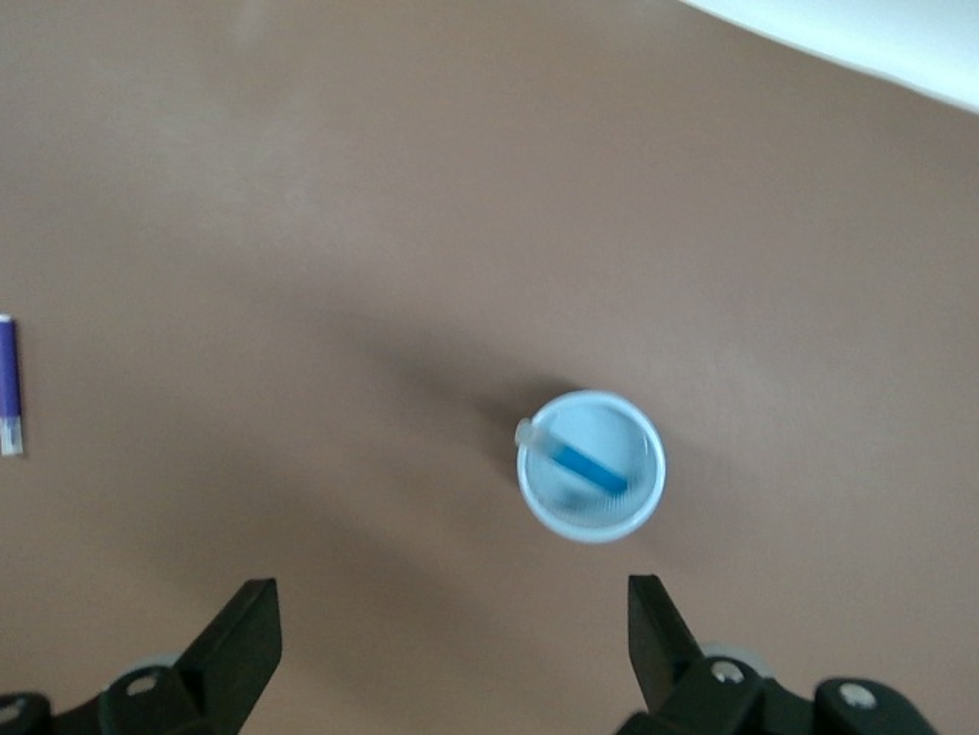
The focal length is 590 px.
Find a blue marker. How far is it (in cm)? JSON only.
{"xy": [11, 443], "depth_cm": 55.7}
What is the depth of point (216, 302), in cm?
52.2
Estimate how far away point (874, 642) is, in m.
0.42
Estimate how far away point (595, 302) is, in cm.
45.7
